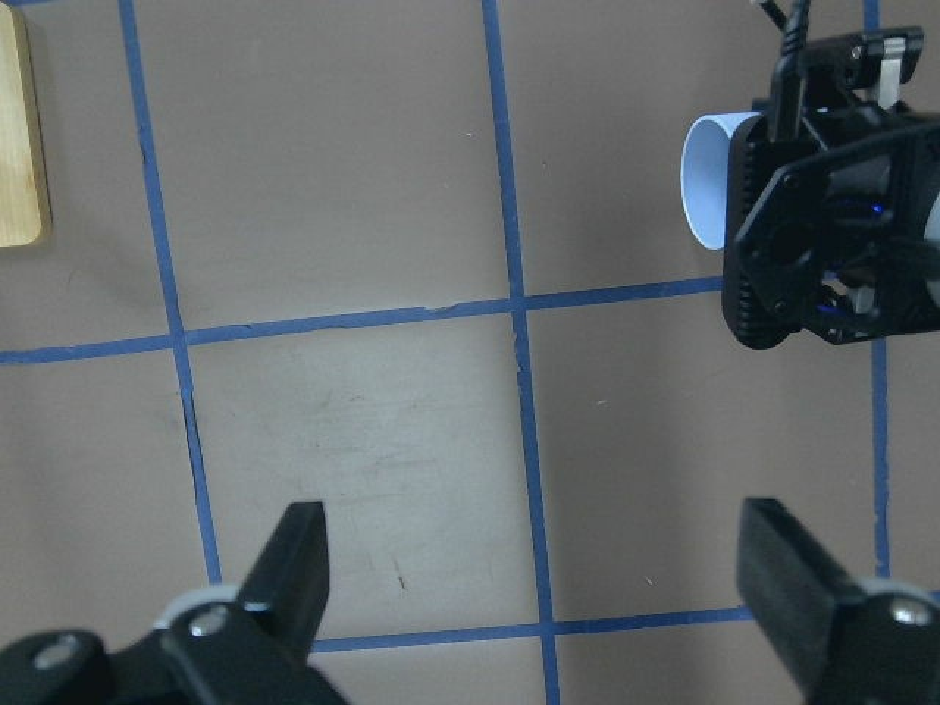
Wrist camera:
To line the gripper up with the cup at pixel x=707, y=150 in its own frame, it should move 4.6 in right and 4.1 in up.
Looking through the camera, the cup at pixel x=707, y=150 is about 16.2 in away.
